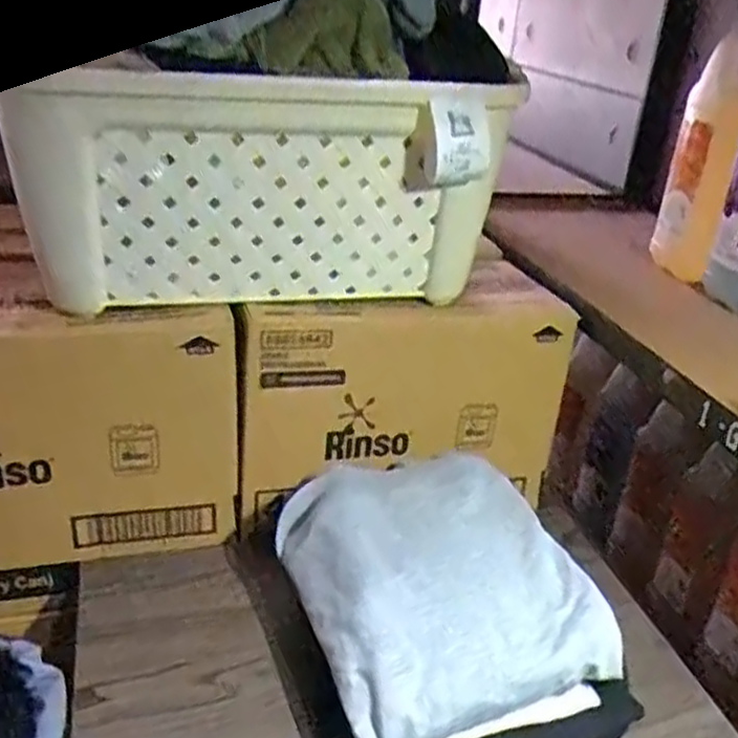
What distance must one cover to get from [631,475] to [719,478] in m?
0.173

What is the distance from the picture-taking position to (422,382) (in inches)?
36.77

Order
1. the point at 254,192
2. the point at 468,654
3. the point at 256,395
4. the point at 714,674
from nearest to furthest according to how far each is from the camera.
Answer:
the point at 468,654
the point at 254,192
the point at 256,395
the point at 714,674

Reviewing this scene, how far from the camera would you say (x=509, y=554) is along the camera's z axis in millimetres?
769

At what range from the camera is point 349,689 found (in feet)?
2.219

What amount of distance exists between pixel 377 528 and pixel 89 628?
301mm

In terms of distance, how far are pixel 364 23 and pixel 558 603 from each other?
0.559m

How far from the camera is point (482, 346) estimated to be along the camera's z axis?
0.933 m

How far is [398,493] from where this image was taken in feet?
2.778

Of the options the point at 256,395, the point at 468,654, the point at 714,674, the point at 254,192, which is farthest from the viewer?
the point at 714,674

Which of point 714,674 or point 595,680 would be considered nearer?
point 595,680

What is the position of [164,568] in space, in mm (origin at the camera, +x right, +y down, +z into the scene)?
(-225, 219, 890)

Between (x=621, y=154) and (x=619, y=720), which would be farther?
(x=621, y=154)

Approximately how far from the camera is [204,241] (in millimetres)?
799

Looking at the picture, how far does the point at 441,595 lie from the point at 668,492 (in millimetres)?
551

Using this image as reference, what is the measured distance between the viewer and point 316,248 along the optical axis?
839 mm

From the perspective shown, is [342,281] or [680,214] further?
[680,214]

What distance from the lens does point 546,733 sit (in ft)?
2.278

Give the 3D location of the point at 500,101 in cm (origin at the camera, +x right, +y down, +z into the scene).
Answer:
(12.8, -26.1, 77.6)

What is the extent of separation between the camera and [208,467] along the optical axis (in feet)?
3.574

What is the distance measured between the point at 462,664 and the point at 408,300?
0.417 meters

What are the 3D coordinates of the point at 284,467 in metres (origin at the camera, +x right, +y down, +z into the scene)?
(-0.098, 0.114, 0.935)

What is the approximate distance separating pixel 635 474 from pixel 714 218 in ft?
1.300
